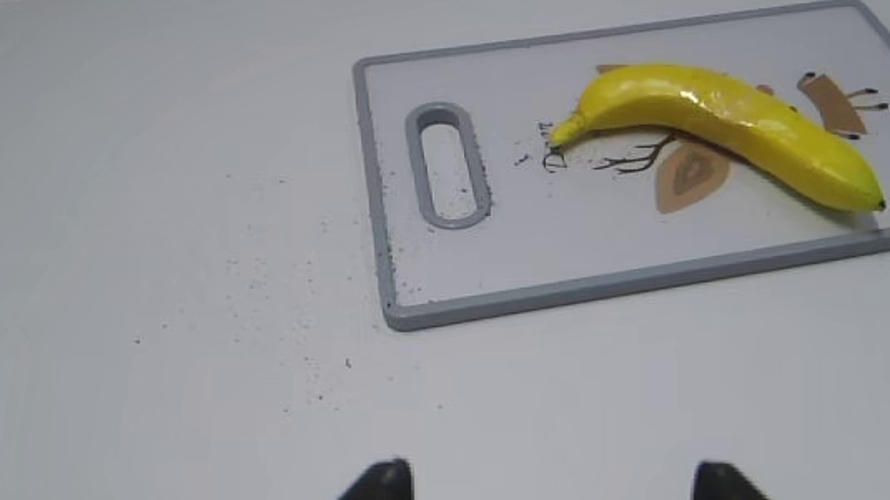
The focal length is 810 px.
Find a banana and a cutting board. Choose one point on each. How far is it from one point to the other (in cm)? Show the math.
Banana: at (707, 105), depth ≈ 47.6 cm
Cutting board: at (493, 226), depth ≈ 46.3 cm
Gap in the image plane ≈ 14.3 cm
Depth gap = 47.6 − 46.3 = 1.3 cm
Straight-line distance = √(gap in the image plane² + depth gap²) = √(14.3² + 1.3²) = 14.4 cm
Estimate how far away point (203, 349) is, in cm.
41.9
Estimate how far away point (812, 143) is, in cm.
45.0
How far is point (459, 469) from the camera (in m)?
0.372
